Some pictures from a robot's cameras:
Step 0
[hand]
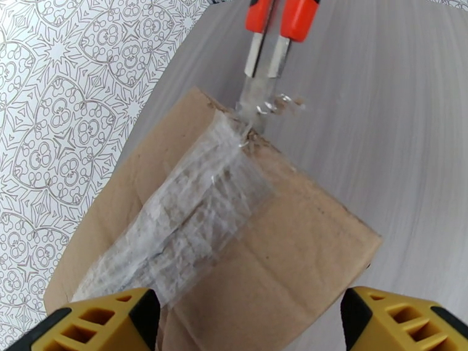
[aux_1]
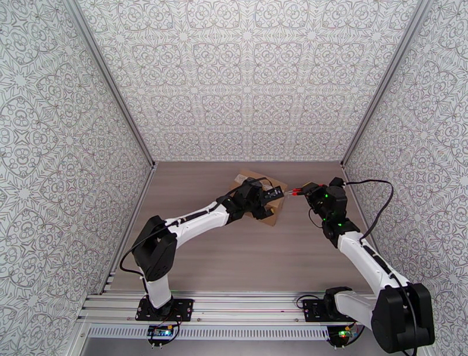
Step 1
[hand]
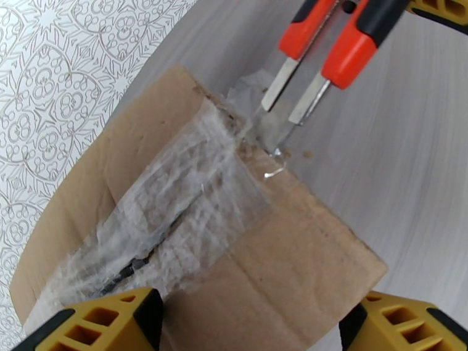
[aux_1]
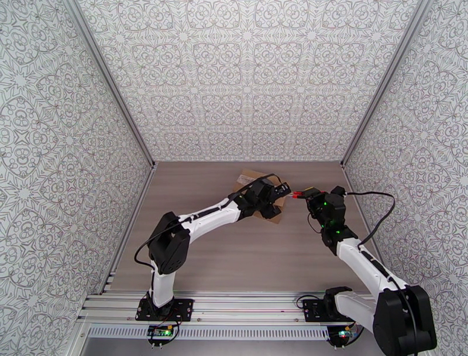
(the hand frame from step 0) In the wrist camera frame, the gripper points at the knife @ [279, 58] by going up.
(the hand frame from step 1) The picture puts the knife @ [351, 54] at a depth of 0.065 metres.
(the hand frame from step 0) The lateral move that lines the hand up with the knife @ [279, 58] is 0.012 metres right.
